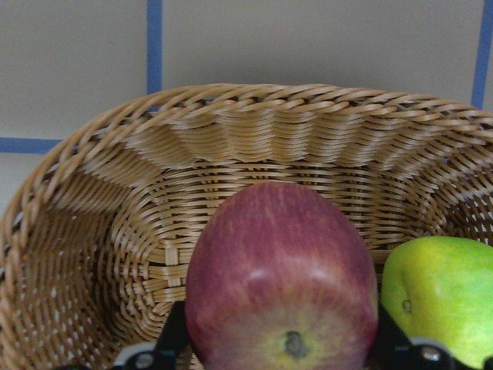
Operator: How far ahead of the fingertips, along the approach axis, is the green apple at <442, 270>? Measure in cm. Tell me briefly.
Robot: Approx. 4.7 centimeters.
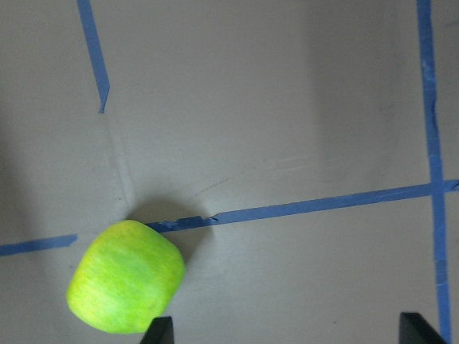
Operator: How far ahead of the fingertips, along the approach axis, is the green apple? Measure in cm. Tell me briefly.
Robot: Approx. 9.9 centimeters.
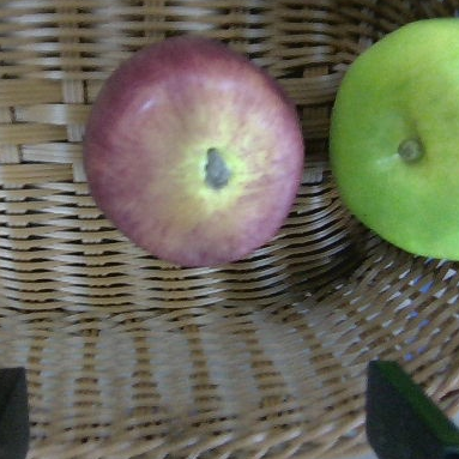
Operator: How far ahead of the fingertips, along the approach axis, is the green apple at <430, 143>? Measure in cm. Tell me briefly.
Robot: Approx. 2.3 centimeters.
